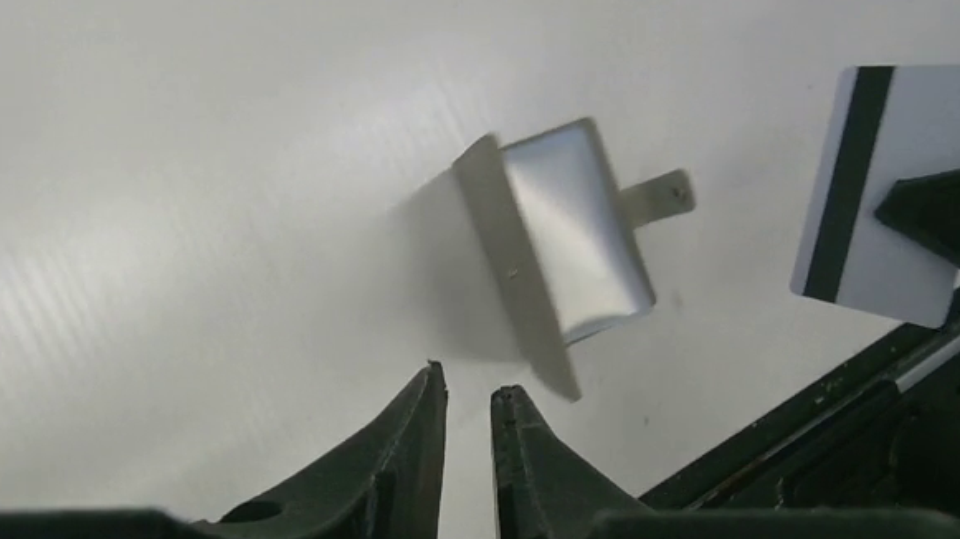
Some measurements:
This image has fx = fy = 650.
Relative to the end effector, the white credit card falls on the right.
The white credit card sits 22.0 centimeters from the camera.
